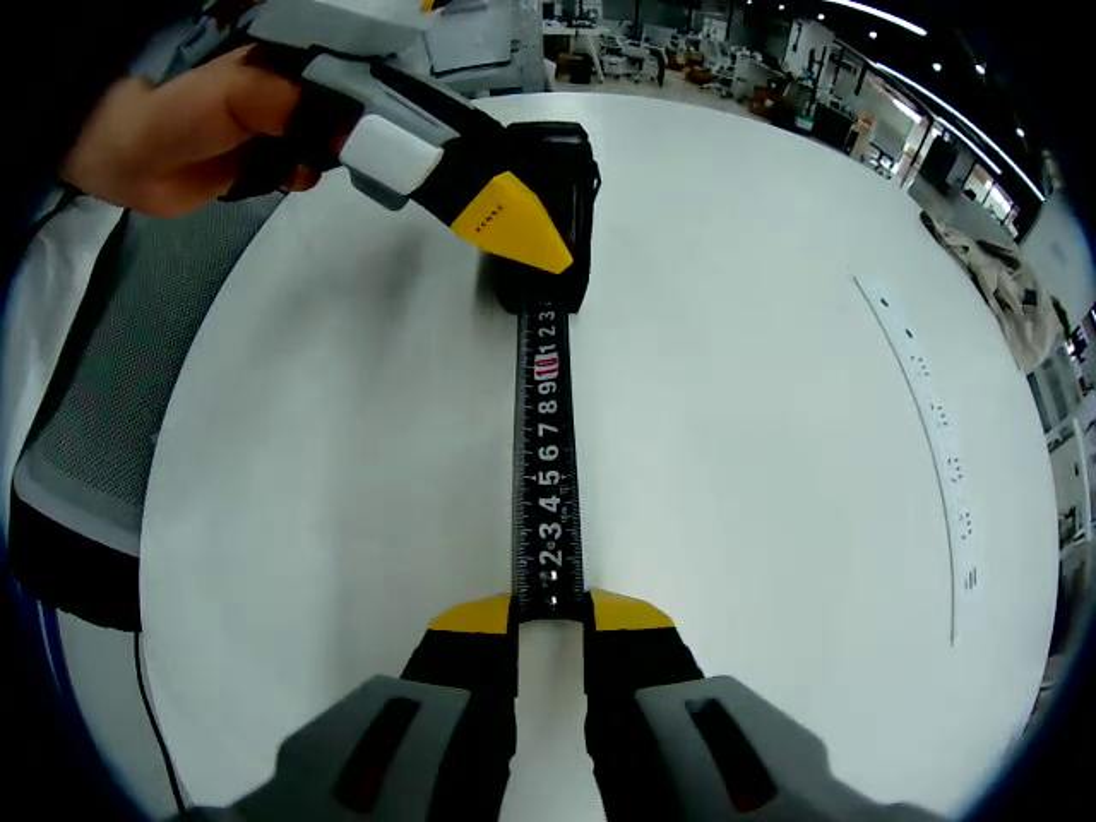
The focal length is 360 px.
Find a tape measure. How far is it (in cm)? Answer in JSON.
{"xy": [550, 586], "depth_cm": 11.0}
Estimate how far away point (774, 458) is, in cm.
14.7
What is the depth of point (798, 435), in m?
0.151
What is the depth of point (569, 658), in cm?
11.6
